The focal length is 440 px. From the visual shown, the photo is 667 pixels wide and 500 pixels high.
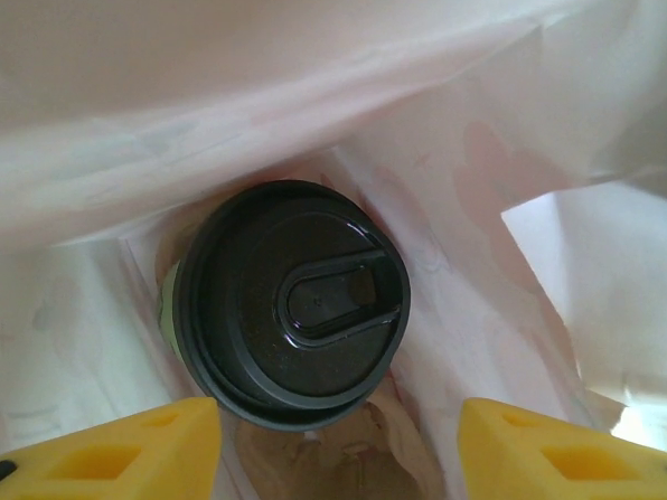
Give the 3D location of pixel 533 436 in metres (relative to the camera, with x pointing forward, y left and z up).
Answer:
(0.071, -0.033, -0.031)

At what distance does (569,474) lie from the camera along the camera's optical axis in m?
0.071

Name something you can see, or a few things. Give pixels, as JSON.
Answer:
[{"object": "takeout coffee", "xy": [290, 304]}]

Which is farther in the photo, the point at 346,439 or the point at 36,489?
the point at 346,439

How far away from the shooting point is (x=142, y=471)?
0.203 ft

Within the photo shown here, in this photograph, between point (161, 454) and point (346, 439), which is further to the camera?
point (346, 439)

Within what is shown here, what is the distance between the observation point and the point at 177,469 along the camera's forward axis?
7.1cm

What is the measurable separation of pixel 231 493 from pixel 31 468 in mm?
255

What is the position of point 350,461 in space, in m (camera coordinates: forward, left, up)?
(0.292, -0.012, -0.142)

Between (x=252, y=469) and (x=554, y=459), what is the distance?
0.257 m

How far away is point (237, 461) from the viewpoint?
0.927 feet

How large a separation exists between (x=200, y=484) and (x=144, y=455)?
0.069 ft

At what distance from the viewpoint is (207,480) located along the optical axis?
0.283ft

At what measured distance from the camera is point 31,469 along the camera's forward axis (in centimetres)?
6.2

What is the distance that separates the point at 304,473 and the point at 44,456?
0.253 metres

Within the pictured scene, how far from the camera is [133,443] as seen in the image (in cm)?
7.0

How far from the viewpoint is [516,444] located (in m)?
0.069

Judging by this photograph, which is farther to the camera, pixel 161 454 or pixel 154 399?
pixel 154 399
